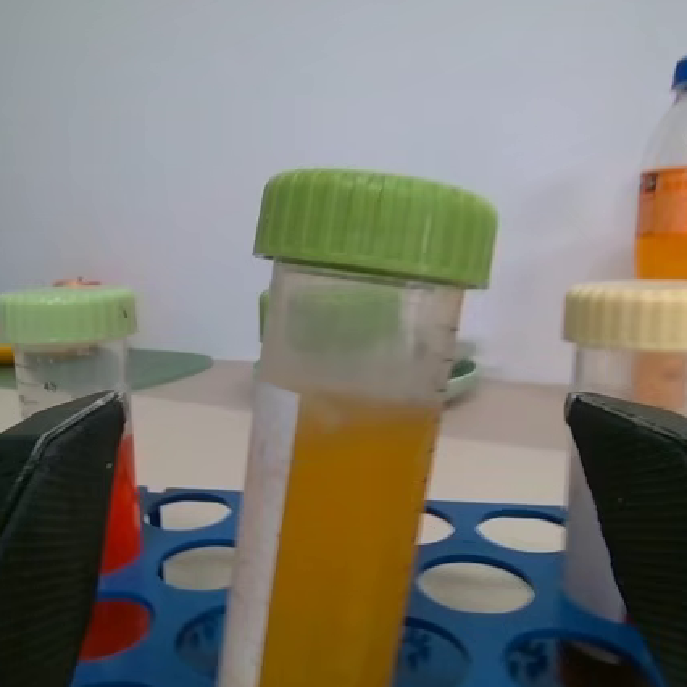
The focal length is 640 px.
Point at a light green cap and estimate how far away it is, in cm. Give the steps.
Pixel: (344, 220)
Opposite edges: (262, 207), (493, 239)
Apparent size = sqrt((493 - 262)^2 + (239 - 207)^2) = 233 px
Real size: about 3.4 cm
Distance from the camera = focal length * real size / apparent size = 640 * 3.4 / 233 = 9.3 cm
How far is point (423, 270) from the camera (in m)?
0.086
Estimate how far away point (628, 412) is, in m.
0.085
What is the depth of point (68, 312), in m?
0.152
